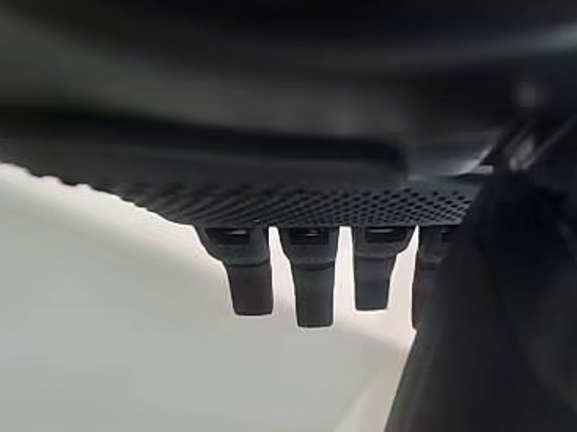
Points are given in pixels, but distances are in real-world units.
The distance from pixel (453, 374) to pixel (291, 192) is 3.6 cm.
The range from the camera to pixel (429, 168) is 6.1 cm.
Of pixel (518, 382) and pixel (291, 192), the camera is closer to pixel (518, 382).
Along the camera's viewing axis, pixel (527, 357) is 5.1 cm out.
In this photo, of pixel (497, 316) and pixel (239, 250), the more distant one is pixel (239, 250).
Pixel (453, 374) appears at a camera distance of 5.9 cm.
